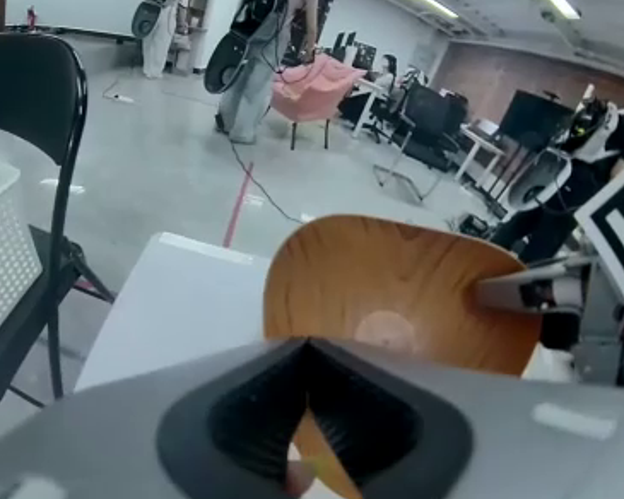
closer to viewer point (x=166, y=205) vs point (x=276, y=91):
point (x=166, y=205)
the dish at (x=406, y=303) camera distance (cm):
27
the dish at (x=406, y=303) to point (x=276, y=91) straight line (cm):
233
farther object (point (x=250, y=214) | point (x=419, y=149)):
point (x=419, y=149)
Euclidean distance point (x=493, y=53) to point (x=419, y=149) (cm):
394
